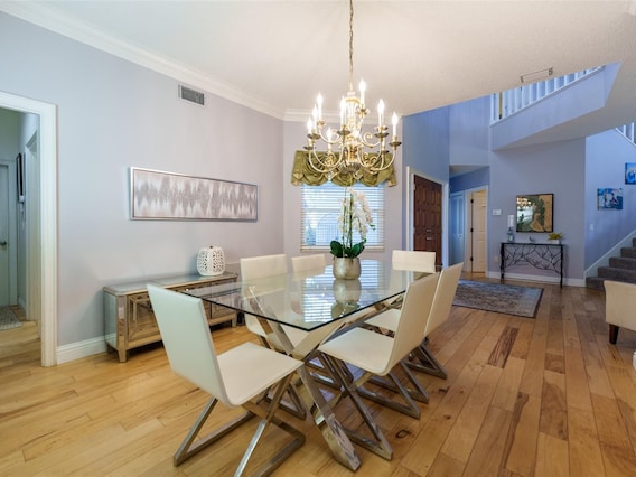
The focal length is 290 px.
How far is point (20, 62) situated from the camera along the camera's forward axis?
7.05 feet

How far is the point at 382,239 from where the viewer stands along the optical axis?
162 inches

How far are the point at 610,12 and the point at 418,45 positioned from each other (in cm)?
134

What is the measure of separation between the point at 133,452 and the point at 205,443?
1.10 ft

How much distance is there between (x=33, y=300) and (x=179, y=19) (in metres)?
3.29

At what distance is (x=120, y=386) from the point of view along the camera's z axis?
6.60 ft

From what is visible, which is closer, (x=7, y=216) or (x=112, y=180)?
(x=112, y=180)

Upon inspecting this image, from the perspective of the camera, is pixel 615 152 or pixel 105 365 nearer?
pixel 105 365

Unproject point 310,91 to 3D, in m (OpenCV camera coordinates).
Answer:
(-0.08, -1.72, 3.42)

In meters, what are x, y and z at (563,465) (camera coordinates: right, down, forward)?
(1.09, 1.01, 1.26)

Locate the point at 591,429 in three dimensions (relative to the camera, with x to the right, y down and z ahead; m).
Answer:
(1.44, 1.00, 1.48)

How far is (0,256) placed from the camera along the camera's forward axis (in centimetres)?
386

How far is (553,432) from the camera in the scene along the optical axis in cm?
146

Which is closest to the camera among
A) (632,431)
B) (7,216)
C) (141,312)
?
(632,431)

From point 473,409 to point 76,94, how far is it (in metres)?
3.61

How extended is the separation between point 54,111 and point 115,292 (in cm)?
144

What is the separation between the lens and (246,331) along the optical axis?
302cm

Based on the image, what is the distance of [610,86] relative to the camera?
3.24 metres

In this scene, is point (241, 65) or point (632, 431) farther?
point (241, 65)

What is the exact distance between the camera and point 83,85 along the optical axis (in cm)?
241

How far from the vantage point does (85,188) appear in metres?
2.43

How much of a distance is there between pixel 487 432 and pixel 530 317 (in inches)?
97.6

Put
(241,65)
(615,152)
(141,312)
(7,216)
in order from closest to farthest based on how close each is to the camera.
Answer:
(141,312) → (241,65) → (7,216) → (615,152)
